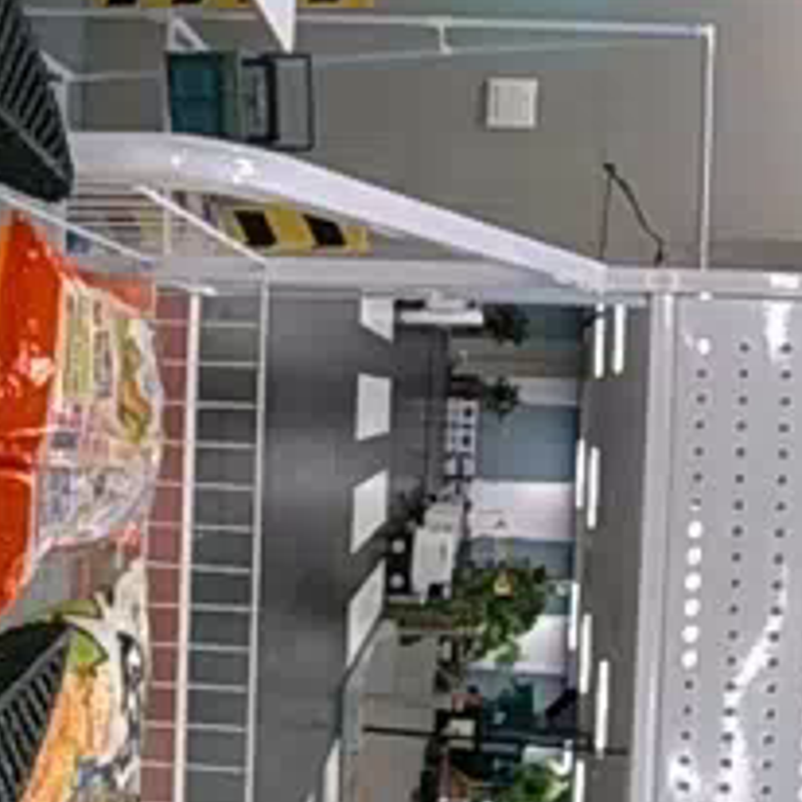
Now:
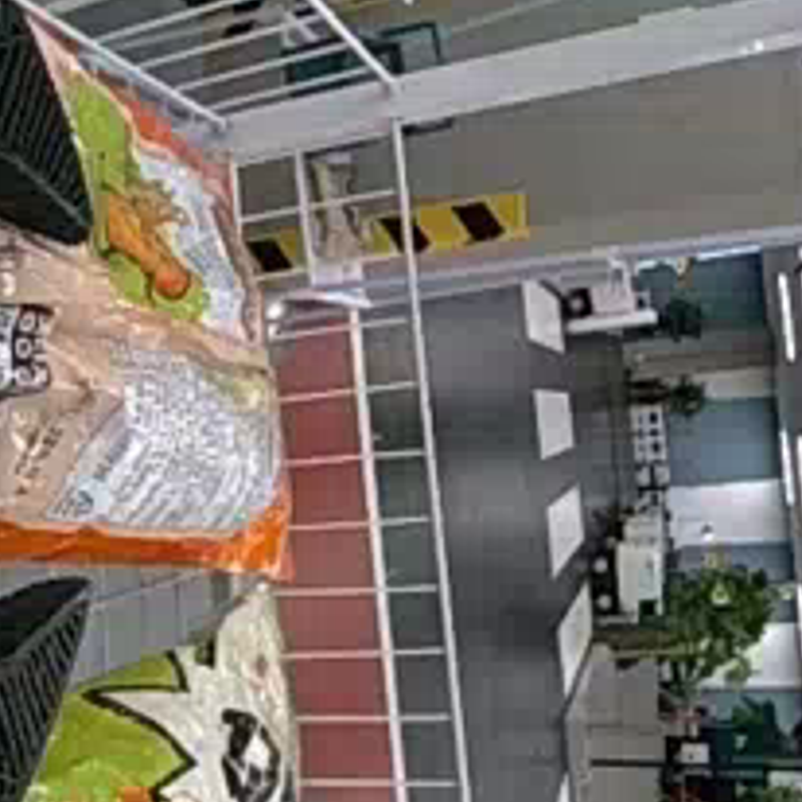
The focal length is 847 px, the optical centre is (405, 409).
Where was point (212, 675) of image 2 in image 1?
[112, 613]
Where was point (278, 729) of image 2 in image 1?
[143, 648]
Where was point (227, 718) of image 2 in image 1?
[119, 637]
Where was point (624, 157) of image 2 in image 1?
[460, 201]
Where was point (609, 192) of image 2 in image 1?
hidden
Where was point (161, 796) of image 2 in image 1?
[92, 672]
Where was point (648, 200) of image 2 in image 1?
hidden
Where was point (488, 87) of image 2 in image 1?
[322, 277]
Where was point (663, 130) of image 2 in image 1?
[496, 184]
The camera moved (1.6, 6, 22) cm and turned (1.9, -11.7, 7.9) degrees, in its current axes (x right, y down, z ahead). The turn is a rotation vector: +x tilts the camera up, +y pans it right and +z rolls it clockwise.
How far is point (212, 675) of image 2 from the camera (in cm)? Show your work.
Match in image 1: (112, 613)
Lens distortion: small
Corrected for the turn = (112, 613) rotated by (-1.9, 11.7, -7.9) degrees = (324, 659)
Disparity in x = 324 - 212 = 112 px
Pixels from centre = 324 - 405 = -81 px
Depth = (focal length * move right - pixels from centre * move ahead) / disparity = (847 * 1.6 - (-81) * 22) / 112 = (1355.2 - (-1782)) / 112 = 3137.2 / 112 = 28.0 cm
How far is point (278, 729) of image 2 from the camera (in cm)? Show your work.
Match in image 1: (143, 648)
Lens distortion: small
Corrected for the turn = (143, 648) rotated by (-1.9, 11.7, -7.9) degrees = (357, 690)
Disparity in x = 357 - 278 = 79 px
Pixels from centre = 357 - 405 = -48 px
Depth = (focal length * move right - pixels from centre * move ahead) / disparity = (847 * 1.6 - (-48) * 22) / 79 = (1355.2 - (-1056)) / 79 = 2411.2 / 79 = 30.5 cm
